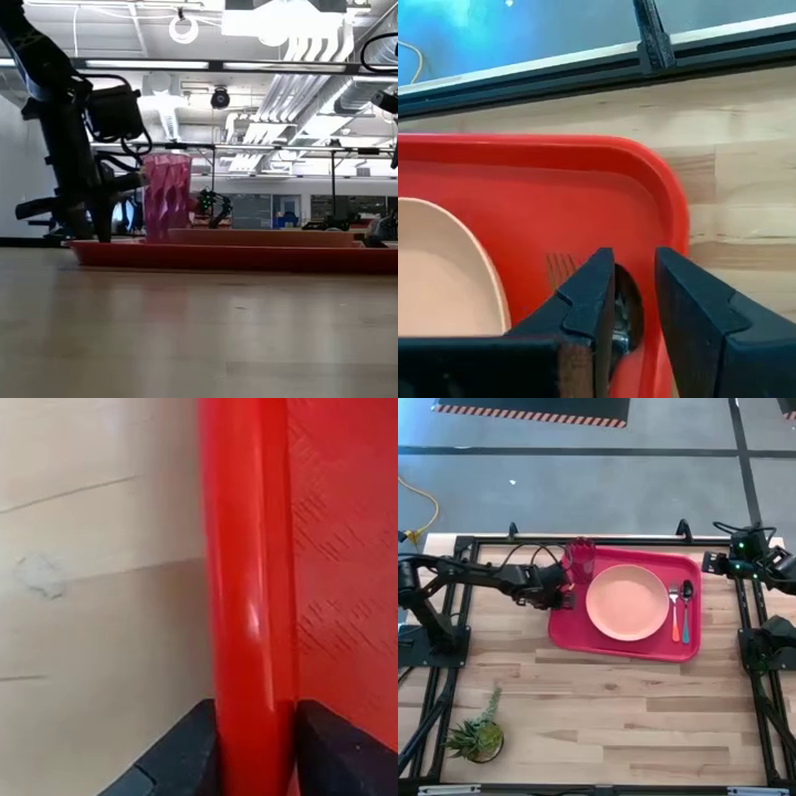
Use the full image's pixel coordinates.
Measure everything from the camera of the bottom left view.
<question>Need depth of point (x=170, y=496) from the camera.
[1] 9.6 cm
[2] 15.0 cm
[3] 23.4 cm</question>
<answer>1</answer>
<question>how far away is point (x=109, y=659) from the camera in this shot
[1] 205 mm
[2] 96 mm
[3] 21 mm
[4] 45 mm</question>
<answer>2</answer>
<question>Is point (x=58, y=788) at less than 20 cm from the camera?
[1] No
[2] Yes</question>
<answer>2</answer>
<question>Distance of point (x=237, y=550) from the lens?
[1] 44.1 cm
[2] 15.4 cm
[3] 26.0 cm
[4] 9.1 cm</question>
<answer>4</answer>
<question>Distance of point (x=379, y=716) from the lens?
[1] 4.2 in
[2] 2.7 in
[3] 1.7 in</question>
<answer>1</answer>
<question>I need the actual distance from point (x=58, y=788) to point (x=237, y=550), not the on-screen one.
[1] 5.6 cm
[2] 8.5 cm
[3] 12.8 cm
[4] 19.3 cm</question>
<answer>1</answer>
